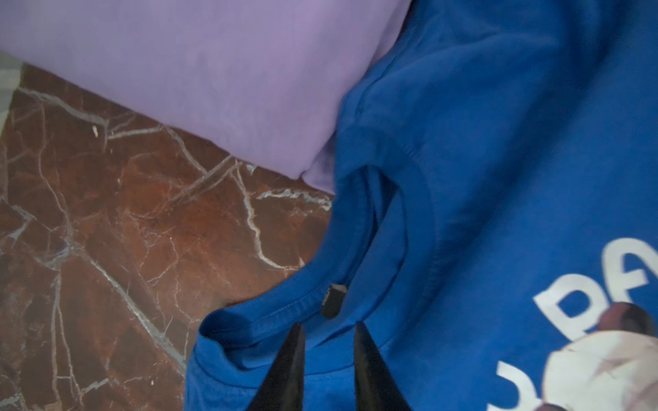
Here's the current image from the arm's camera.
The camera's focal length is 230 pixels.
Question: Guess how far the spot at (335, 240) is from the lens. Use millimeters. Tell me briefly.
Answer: From the viewpoint of this photo, the spot at (335, 240) is 136 mm away.

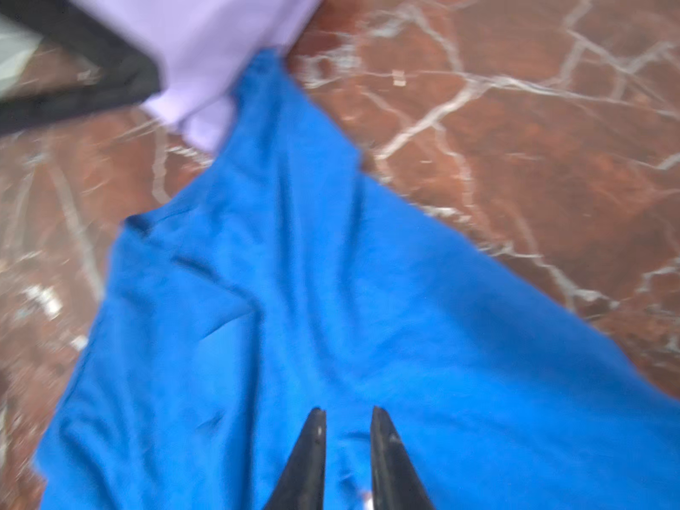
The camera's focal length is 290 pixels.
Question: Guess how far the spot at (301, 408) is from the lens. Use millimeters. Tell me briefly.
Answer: From the viewpoint of this photo, the spot at (301, 408) is 187 mm away.

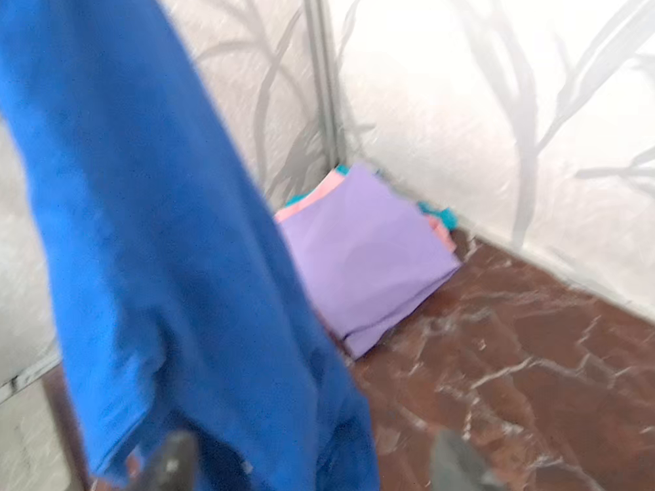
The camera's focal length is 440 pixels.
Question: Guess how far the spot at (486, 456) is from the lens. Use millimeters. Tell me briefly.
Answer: From the viewpoint of this photo, the spot at (486, 456) is 473 mm away.

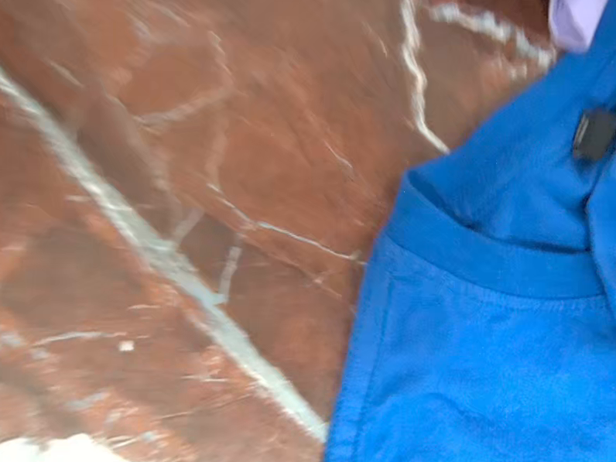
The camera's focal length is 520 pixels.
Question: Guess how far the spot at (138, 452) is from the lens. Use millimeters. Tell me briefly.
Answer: From the viewpoint of this photo, the spot at (138, 452) is 171 mm away.

